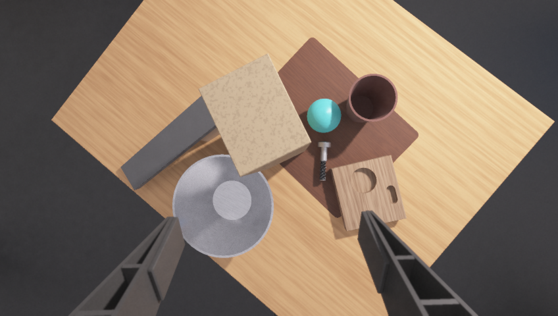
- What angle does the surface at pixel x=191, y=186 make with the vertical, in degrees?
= 34
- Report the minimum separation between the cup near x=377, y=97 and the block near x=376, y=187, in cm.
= 6
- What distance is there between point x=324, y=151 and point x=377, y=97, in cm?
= 12
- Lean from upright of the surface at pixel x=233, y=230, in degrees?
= 35
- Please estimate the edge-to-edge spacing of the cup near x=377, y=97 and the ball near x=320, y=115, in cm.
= 1
